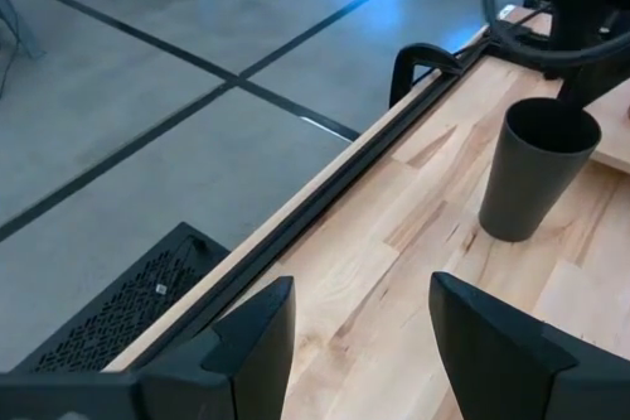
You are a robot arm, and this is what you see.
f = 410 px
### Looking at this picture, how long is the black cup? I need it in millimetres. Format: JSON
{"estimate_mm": 140}

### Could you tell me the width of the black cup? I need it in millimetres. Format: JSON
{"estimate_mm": 68}

